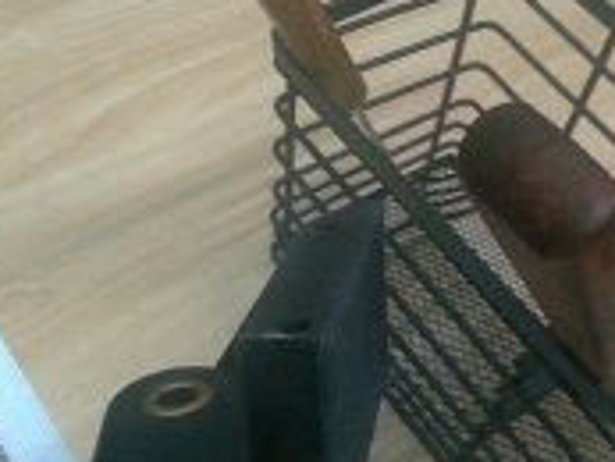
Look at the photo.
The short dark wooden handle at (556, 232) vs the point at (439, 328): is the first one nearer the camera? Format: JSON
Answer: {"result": true}
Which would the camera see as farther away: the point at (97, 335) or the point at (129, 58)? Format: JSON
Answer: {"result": "point at (129, 58)"}
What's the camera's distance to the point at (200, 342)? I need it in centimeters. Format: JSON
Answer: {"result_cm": 27.3}
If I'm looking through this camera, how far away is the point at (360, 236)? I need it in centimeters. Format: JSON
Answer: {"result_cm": 9.6}
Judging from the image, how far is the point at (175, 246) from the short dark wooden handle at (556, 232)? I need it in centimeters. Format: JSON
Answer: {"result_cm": 24.0}
